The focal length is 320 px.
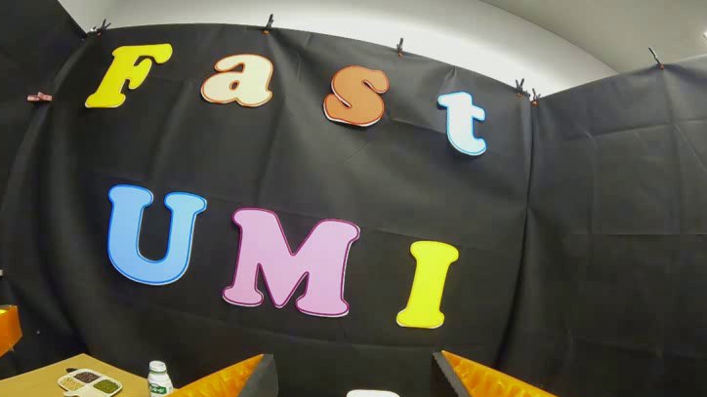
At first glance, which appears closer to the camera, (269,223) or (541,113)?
(269,223)

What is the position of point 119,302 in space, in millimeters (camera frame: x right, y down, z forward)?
(-742, 358, 740)

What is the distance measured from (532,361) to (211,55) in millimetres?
1757

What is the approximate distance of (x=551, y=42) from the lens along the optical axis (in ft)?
7.73

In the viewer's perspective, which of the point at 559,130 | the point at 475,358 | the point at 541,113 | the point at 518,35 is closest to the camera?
the point at 475,358

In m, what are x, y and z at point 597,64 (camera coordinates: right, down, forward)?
(2.756, -1.802, 2.480)

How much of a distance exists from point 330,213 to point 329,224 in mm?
43

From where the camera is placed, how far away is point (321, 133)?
107.7cm

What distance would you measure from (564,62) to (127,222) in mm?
3511

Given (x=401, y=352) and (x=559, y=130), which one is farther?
(x=559, y=130)

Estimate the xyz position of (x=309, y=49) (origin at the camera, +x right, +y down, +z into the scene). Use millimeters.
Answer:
(-187, -722, 1192)

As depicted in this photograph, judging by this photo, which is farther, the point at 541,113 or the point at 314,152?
the point at 541,113

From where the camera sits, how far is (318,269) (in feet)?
3.04

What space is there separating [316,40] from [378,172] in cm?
74.1

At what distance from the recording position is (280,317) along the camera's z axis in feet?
2.84

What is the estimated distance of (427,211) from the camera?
1051 mm

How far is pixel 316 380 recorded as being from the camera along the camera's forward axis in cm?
81.8

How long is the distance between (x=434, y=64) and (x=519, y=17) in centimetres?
218.3

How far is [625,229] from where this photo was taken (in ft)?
2.50

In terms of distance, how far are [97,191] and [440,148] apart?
48.46 inches

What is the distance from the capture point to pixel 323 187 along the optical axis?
3.325ft

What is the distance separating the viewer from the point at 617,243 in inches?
30.40

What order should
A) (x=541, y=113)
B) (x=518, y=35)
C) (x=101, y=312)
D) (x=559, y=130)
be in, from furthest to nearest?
(x=518, y=35) → (x=541, y=113) → (x=559, y=130) → (x=101, y=312)
